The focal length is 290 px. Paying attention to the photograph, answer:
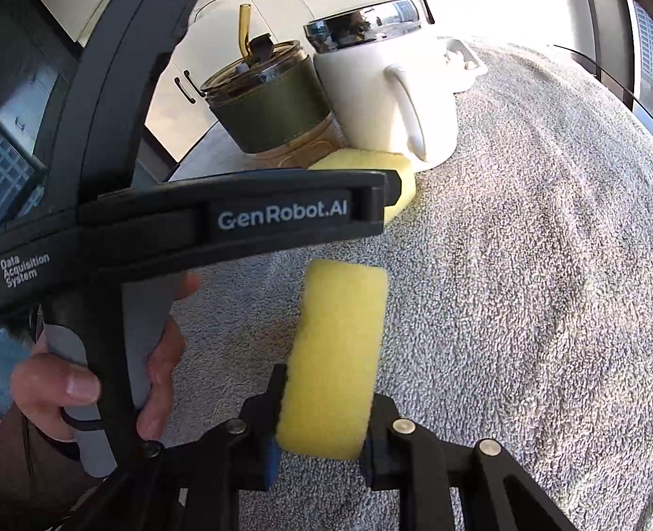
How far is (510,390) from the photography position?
0.090 meters

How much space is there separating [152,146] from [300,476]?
141.2 cm

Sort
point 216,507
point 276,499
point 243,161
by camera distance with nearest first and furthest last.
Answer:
1. point 216,507
2. point 276,499
3. point 243,161

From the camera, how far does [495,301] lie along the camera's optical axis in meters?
0.114

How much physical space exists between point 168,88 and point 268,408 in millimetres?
1166

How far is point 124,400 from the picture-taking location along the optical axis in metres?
0.071

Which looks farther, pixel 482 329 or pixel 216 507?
pixel 482 329

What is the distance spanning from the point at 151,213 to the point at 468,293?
126 mm

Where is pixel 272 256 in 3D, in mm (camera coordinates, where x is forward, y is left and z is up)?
(189, 35, 6)

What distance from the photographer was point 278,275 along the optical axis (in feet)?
0.575

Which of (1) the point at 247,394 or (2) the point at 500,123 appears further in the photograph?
(2) the point at 500,123

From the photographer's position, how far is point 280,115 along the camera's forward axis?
193mm

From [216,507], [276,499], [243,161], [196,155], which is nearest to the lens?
[216,507]

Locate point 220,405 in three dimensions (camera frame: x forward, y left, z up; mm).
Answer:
(136, 58, -74)

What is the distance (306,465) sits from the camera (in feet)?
0.336

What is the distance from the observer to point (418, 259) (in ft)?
0.470

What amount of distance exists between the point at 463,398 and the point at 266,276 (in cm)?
13.2

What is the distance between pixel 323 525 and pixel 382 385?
0.067m

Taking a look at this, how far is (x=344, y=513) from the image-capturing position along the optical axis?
0.083m

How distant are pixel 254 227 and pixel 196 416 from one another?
13.3 cm

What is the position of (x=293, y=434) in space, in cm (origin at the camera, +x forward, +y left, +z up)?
(6.9, 0.9, -4.6)

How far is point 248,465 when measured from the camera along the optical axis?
0.194 ft
